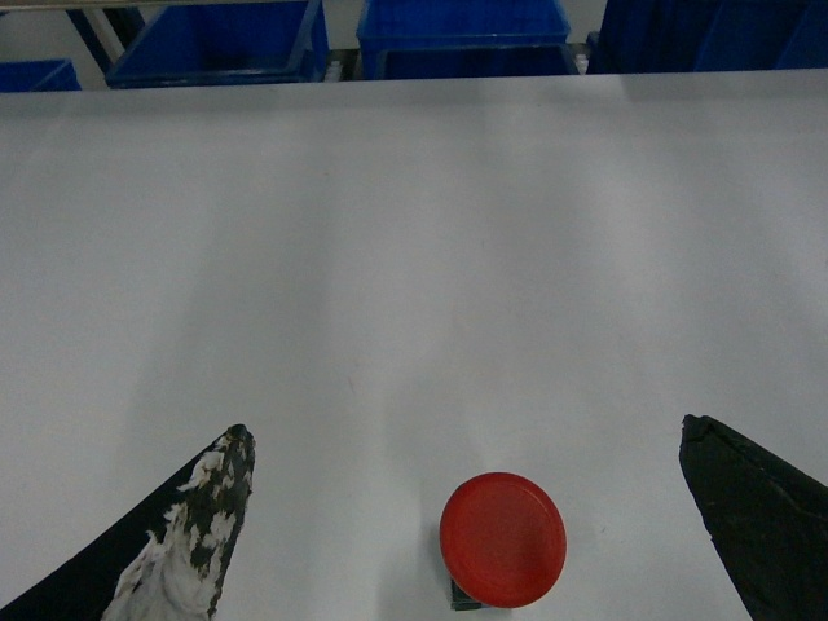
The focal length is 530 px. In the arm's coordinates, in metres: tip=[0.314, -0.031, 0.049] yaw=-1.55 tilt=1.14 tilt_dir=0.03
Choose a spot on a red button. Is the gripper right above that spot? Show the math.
Red button: at (502, 538)
Going straight down, the gripper lands at: (463, 528)
Gap right in the picture ≈ 0.012 m
Gap up in the picture ≈ -0.003 m
Picture right, in the arm's axes = (cos(yaw), sin(yaw)) = (cos(-1.55), sin(-1.55)) = (0.021, -1.000)
Picture up, in the arm's axes = (-sin(yaw), cos(yaw)) = (1.000, 0.021)
Move = gap right × picture right + gap up × picture up = 0.012 × (0.021, -1.000) + (-0.003) × (1.000, 0.021) = (-0.003, -0.012) m
Goal = tip + move = (0.314, -0.031) + (-0.003, -0.012) = (0.311, -0.043) m
Length of the move = √((-0.003)² + (-0.012)²) = 0.012 m
Lined up (within 0.02 m)? 0.012 < 0.02, so yes
